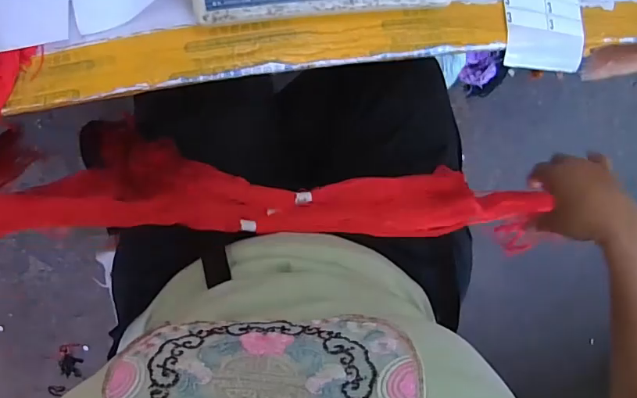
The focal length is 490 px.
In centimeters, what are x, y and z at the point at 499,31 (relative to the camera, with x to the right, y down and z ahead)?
(16.5, -14.2, 39.2)

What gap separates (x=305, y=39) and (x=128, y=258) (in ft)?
0.92

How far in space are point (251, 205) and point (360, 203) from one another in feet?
0.36

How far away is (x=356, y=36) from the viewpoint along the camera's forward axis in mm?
367

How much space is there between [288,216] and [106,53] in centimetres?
23.3

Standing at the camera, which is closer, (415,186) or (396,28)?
(396,28)

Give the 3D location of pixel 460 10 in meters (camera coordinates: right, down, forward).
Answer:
(0.128, -0.157, 0.383)

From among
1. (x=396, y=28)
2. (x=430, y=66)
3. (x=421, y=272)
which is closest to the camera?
(x=396, y=28)

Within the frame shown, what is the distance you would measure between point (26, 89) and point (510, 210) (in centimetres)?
49.5

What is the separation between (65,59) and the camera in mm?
324

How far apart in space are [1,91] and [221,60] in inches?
7.02

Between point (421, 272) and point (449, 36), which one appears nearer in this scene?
point (449, 36)

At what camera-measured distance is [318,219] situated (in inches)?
18.88

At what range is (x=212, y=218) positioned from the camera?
1.467ft

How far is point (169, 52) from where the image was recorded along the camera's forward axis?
0.34 m

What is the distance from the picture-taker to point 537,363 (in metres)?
1.18

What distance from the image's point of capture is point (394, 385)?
0.696 ft

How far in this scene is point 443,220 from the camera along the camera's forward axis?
0.51 m

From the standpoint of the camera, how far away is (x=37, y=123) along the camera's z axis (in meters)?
0.87

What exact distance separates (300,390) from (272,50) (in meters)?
0.25

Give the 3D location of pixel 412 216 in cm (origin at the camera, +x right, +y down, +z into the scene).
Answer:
(9.8, 1.9, 49.5)

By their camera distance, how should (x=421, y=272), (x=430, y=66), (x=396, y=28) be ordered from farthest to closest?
(x=430, y=66) → (x=421, y=272) → (x=396, y=28)
